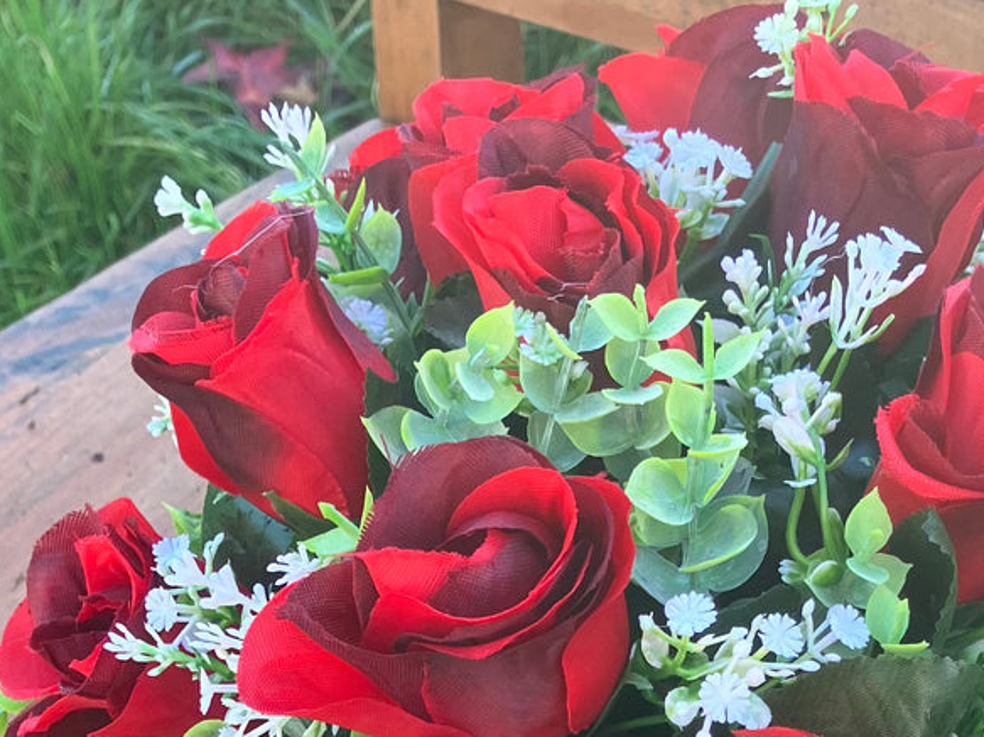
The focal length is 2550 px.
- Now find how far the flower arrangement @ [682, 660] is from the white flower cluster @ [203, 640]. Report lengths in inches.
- around 4.2 inches
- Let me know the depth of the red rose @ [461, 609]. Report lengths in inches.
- around 19.9 inches
